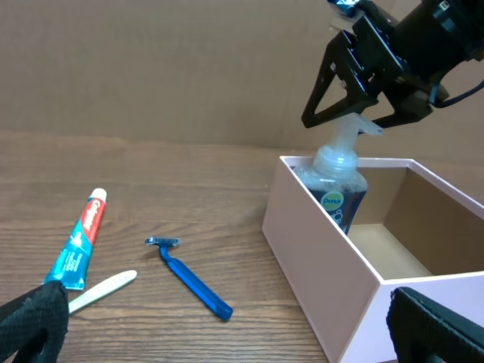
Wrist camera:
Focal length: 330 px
Q: If the toothpaste tube at (72, 263) and the small blue spray bottle at (332, 177) were packed into a tray keeping their left-to-right order from the photo, which end would the small blue spray bottle at (332, 177) go in, right or left?
(A) left (B) right
A: (B)
Q: In a copy of this image mirrored left-to-right, is the small blue spray bottle at (332, 177) to the left or right of the blue razor at (165, 242)?
(A) right (B) left
A: (B)
Q: To grab the toothpaste tube at (72, 263) from the side while staying clear of the blue razor at (165, 242), approach from its right or left side, camera's view?
(A) left (B) right
A: (A)
Q: If objects in the photo were listed from top to bottom, which of the small blue spray bottle at (332, 177) or the blue razor at (165, 242) would come later?
(A) the small blue spray bottle (B) the blue razor
A: (B)
